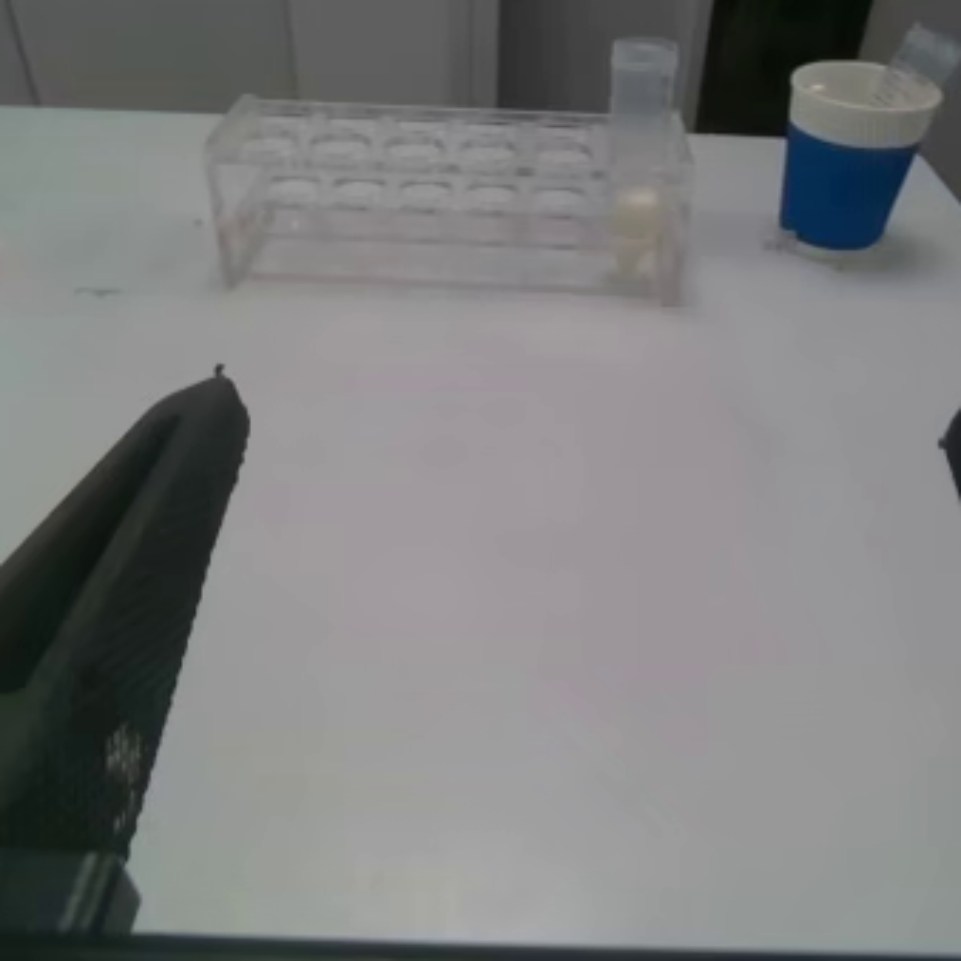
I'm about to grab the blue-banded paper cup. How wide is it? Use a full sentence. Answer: The width of the blue-banded paper cup is 65 mm.
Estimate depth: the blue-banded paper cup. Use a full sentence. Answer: Looking through the camera, the blue-banded paper cup is about 462 mm away.
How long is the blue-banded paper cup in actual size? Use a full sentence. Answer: The longest side of the blue-banded paper cup is approximately 102 mm.
